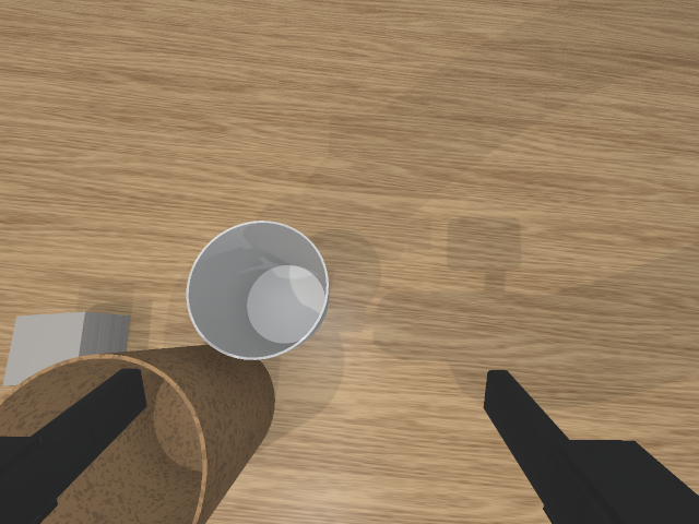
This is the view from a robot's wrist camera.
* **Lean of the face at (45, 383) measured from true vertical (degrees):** 0°
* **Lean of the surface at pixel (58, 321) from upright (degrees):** 90°
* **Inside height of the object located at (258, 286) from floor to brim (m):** 0.09 m
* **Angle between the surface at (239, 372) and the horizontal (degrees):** 90°
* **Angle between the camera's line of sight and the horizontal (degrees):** 76°
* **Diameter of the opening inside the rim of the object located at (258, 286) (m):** 0.07 m
